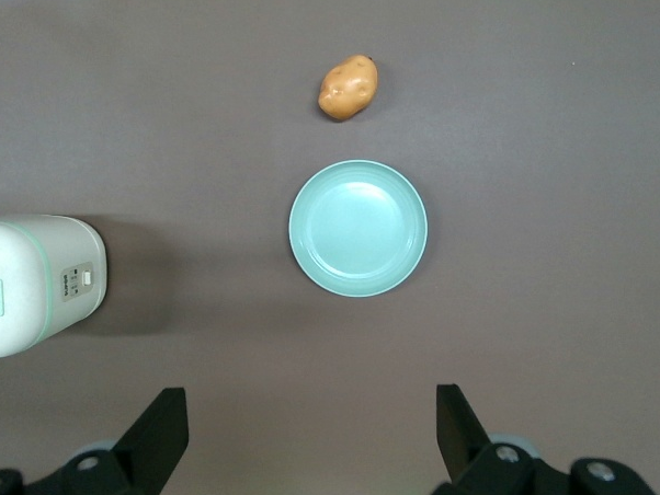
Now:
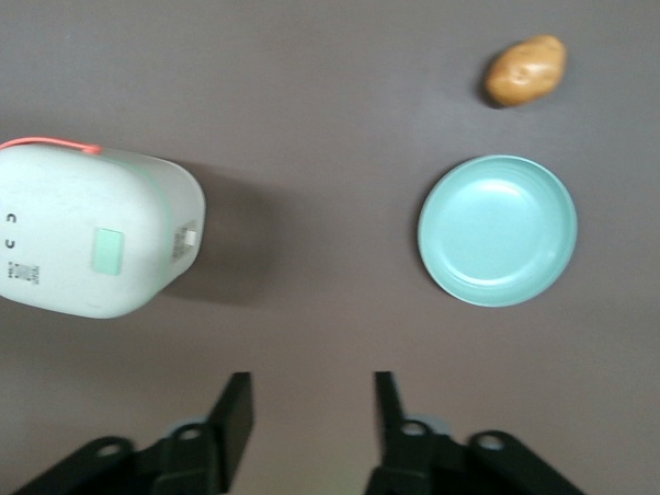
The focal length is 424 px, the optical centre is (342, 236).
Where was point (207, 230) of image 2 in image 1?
[113, 271]
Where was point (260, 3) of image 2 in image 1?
[123, 73]
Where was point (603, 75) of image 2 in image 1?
[422, 78]
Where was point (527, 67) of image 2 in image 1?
[342, 84]
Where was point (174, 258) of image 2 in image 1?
[67, 297]
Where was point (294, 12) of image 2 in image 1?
[152, 75]
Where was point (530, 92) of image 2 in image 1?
[350, 104]
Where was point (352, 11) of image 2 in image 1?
[199, 65]
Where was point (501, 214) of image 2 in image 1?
[362, 212]
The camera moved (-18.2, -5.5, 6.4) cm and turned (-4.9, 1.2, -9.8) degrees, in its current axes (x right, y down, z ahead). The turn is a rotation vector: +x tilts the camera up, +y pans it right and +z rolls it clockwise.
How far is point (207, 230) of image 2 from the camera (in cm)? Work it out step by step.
In image 1: (113, 271)
Lens distortion: small
Without the rotation = (113, 271) rotated by (4.9, -1.2, 9.8) degrees = (102, 194)
Parallax in x = 102 − 207 = -105 px
Pixels from centre = 102 − 342 = -240 px
Depth = (focal length × move right − pixels from centre × move ahead) / parallax = (424 × (-18.2) − (-240) × 6.4) / (-105) = (-7716.8 − (-1536)) / (-105) = -6180.8 / (-105) = 58.9 cm
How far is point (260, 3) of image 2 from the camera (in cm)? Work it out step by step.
In image 1: (123, 73)
Lens distortion: small
Without the rotation = (123, 73) rotated by (4.9, -1.2, 9.8) degrees = (138, -10)
Parallax in x = 138 − 260 = -122 px
Pixels from centre = 138 − 342 = -204 px
Depth = (focal length × move right − pixels from centre × move ahead) / parallax = (424 × (-18.2) − (-204) × 6.4) / (-122) = (-7716.8 − (-1305.6)) / (-122) = -6411.2 / (-122) = 52.6 cm
